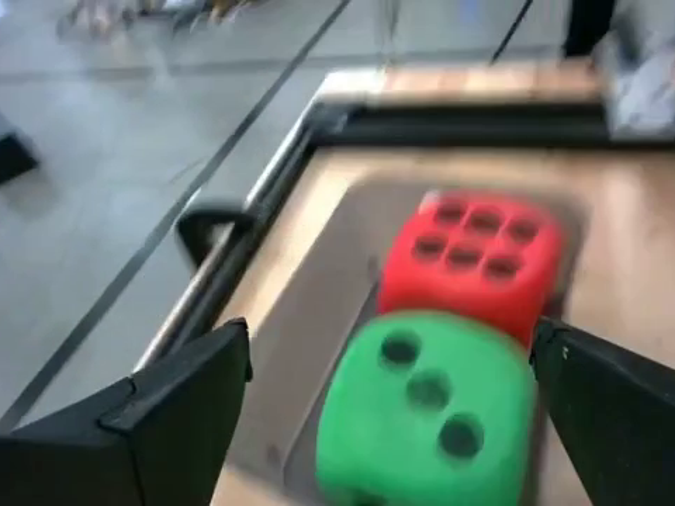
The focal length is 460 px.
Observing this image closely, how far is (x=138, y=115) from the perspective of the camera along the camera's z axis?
2.934 meters

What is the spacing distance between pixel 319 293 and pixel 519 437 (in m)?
0.161

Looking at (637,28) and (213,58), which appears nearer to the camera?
(637,28)

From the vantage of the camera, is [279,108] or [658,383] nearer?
[658,383]

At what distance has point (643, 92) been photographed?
394 mm

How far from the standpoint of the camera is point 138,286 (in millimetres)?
1787

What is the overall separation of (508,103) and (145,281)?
5.444 feet

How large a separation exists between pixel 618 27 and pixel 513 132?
20.8cm

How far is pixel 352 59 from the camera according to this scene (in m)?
2.902

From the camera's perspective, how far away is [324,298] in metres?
0.299

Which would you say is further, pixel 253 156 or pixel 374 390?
pixel 253 156

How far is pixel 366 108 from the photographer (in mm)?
487

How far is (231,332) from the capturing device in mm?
97

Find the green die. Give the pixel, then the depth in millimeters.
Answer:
(425,409), 171 millimeters

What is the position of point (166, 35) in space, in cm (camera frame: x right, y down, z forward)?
(-147.6, -187.7, 397.5)

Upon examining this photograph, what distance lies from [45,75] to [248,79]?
6.849ft

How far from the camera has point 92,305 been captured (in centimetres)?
176.4

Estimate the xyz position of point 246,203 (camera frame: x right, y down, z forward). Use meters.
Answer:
(-0.077, -0.042, 0.390)
